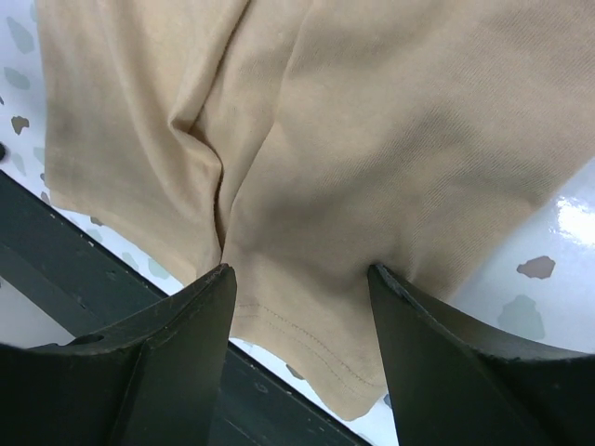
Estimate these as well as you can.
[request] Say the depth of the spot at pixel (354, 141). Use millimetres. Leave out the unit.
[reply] 123
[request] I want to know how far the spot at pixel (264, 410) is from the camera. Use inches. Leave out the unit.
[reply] 9
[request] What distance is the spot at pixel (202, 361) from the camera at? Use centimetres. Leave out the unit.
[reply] 10
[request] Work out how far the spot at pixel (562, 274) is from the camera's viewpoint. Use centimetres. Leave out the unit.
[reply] 12
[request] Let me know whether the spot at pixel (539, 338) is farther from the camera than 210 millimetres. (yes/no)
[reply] No
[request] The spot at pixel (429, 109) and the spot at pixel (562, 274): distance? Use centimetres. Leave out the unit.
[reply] 7
